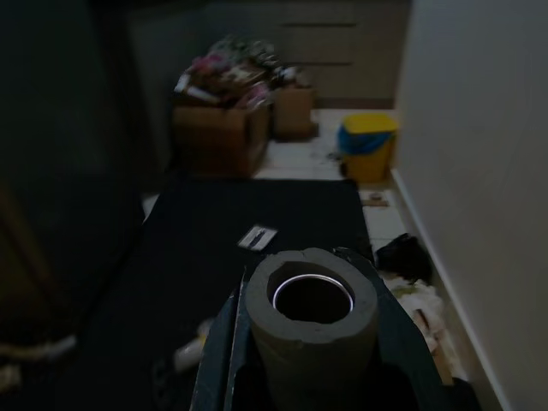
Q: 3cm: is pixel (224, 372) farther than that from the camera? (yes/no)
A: yes
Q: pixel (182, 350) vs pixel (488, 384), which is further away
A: pixel (182, 350)
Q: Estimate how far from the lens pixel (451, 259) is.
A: 99.0cm
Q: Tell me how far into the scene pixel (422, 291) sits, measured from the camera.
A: 100.9cm
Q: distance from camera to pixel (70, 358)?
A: 91.9cm
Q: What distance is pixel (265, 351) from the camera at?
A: 6.5cm
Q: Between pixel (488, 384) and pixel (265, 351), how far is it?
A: 92.6cm
